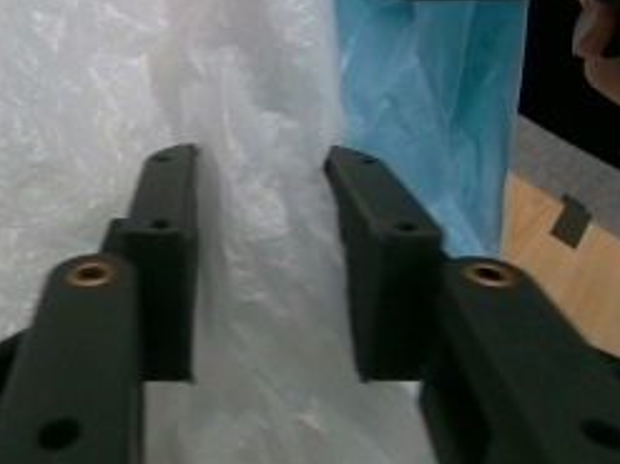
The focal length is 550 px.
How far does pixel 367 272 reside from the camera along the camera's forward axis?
0.086 m

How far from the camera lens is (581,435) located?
0.179 feet

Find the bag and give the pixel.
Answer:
[74, 121]

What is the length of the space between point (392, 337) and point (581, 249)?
15.39 inches

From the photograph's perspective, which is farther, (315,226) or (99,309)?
(315,226)

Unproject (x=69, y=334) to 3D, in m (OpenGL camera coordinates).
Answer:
(-0.027, -0.012, -0.059)

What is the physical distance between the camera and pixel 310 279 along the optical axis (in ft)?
0.321

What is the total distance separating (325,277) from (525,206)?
387 millimetres

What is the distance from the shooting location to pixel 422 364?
8.9 cm

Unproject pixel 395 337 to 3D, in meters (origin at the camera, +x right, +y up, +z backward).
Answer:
(0.013, -0.016, -0.087)

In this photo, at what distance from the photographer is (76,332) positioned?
60mm

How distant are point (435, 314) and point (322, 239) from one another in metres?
0.024

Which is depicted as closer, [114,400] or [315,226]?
[114,400]

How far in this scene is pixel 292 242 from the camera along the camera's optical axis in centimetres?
9.9

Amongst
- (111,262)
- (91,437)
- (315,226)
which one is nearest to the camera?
(91,437)

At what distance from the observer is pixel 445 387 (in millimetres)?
77

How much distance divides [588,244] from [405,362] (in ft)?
1.301

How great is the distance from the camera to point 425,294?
8.5cm
